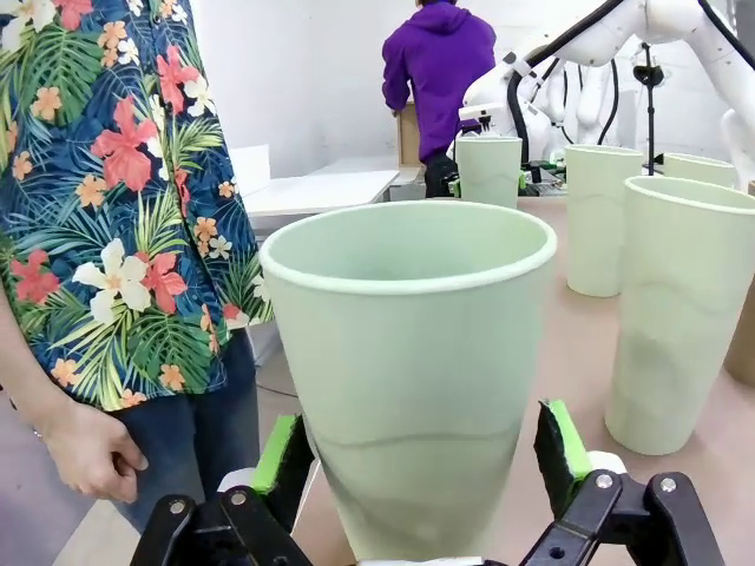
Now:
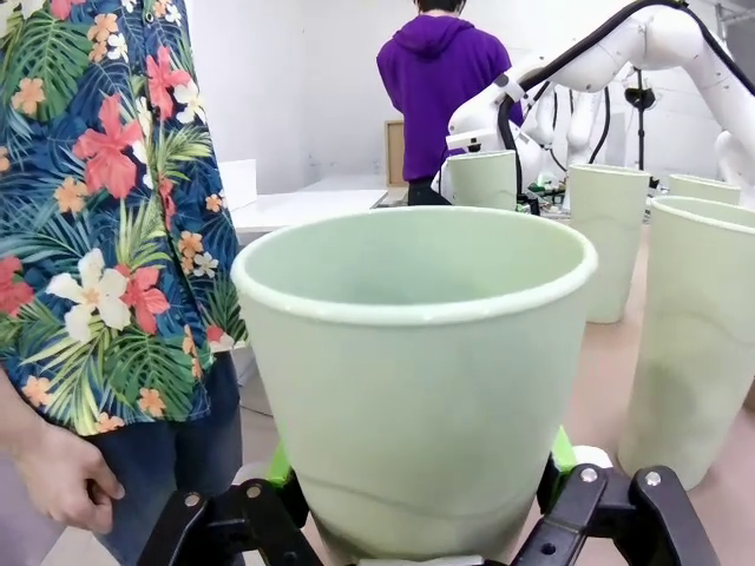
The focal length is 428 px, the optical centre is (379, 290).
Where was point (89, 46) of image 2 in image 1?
[100, 53]
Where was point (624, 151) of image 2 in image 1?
[635, 128]
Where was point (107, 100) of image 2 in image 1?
[121, 103]
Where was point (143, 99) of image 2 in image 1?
[155, 97]
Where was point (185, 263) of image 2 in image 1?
[201, 247]
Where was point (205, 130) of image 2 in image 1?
[216, 121]
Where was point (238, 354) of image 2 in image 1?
[257, 330]
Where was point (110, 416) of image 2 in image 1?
[133, 392]
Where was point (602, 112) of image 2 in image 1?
[610, 90]
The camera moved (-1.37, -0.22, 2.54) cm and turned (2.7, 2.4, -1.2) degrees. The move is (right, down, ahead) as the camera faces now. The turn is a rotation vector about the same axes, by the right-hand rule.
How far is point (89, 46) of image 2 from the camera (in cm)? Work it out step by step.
Same point in image 1: (100, 53)
Lens distortion: too large to triangulate
Depth ≈ 25.9 cm
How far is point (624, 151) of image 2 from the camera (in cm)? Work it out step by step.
Same point in image 1: (635, 128)
Lens distortion: too large to triangulate
Depth ≈ 255.2 cm
